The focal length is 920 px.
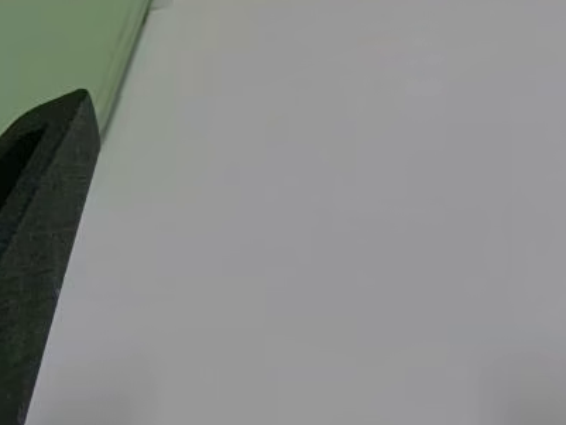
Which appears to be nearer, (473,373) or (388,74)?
(473,373)

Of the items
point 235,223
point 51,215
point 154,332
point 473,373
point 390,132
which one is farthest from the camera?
point 390,132

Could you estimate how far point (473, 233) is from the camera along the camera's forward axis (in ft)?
0.811

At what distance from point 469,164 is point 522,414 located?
0.085 metres

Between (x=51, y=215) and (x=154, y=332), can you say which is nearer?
(x=51, y=215)

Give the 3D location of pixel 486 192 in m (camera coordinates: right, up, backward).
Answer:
(0.058, 0.006, -0.257)

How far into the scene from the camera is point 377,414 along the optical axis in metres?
0.212

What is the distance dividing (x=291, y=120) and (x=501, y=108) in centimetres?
6.6

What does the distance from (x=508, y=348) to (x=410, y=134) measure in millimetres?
83

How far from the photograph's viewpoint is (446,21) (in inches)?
12.59

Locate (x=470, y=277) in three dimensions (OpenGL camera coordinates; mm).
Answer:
(49, -17, -237)

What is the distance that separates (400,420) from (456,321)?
0.031m

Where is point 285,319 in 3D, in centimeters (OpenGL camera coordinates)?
(0.1, -2.7, -23.4)

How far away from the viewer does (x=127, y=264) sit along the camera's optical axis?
25.3cm

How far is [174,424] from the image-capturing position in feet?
0.711

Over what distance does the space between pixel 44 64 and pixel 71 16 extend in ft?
0.094

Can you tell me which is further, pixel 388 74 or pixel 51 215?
pixel 388 74

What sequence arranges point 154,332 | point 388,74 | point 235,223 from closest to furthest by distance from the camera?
1. point 154,332
2. point 235,223
3. point 388,74

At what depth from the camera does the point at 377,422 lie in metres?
0.210

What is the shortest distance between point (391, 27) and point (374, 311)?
12.7 cm

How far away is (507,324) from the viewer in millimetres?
225

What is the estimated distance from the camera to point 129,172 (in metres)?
0.280

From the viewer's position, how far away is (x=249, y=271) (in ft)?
0.809
